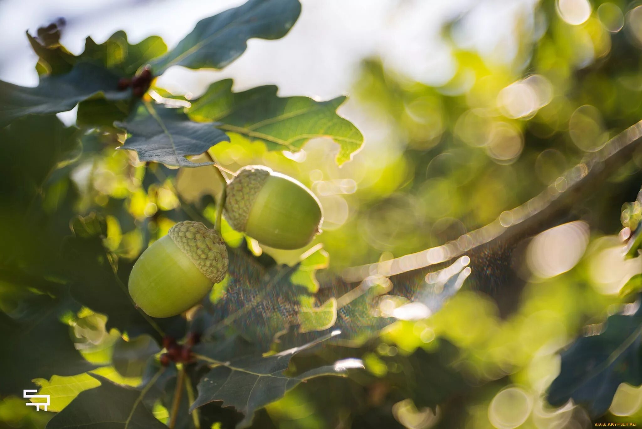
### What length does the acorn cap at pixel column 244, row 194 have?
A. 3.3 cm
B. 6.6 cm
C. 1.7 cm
C.

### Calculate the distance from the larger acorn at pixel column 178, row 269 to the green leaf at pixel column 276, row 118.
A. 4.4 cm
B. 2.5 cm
A.

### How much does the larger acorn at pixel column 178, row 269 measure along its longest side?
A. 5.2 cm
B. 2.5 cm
B.

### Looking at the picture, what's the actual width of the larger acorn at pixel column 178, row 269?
1.7 cm

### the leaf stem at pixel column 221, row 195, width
0.2 cm

